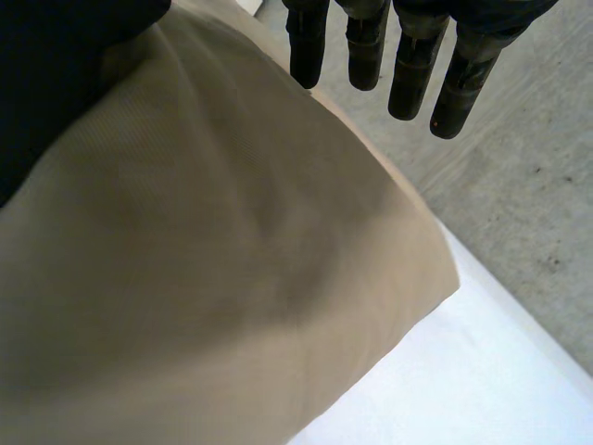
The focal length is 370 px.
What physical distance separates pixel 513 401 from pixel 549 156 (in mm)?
429

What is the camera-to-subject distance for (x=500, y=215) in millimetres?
556

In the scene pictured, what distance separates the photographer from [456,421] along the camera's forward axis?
16.6cm

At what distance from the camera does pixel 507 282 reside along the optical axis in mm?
548

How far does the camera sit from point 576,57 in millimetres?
509

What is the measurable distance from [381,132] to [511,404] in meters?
0.527

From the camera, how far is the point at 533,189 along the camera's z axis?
1.748 ft

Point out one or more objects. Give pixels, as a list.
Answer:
- tan garment [212,269]

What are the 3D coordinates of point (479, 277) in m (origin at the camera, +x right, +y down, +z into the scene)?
(0.235, 0.073, 0.458)

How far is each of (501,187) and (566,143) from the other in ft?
0.329

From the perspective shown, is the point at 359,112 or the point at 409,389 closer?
the point at 409,389

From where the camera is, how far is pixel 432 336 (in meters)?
0.215

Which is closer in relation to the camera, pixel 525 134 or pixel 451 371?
pixel 451 371

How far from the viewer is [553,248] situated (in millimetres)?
516

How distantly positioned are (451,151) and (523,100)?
12.1 cm

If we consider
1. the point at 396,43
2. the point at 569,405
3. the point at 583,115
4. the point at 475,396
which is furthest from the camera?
the point at 396,43

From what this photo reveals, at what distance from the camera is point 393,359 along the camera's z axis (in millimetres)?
169

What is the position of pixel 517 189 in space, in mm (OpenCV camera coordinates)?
(337, -45, 544)
